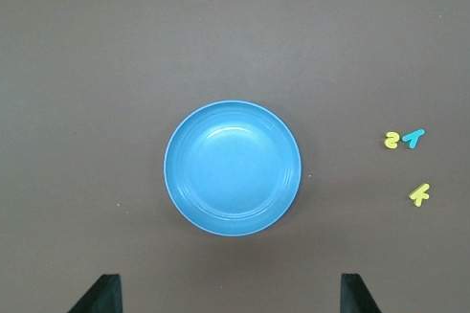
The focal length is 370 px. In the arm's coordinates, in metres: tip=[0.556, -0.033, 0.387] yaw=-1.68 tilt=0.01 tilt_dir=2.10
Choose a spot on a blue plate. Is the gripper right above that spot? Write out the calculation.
Blue plate: at (232, 164)
Going straight down, the gripper lands at: (251, 159)
Error right in the picture ≈ -0.029 m
Error up in the picture ≈ -0.006 m
Picture right, in the arm's axes = (cos(yaw), sin(yaw)) = (cos(-1.68), sin(-1.68)) = (-0.109, -0.994)
Picture up, in the arm's axes = (-sin(yaw), cos(yaw)) = (0.994, -0.109)
Move = error right × picture right + error up × picture up = -0.029 × (-0.109, -0.994) + (-0.006) × (0.994, -0.109) = (-0.003, 0.029) m
New position = tip + move = (0.556, -0.033) + (-0.003, 0.029) = (0.553, -0.004) m
Length of the move = √((-0.003)² + 0.029²) = 0.029 m
Lined up (within 0.02 m)? 0.029 ≥ 0.02, so no
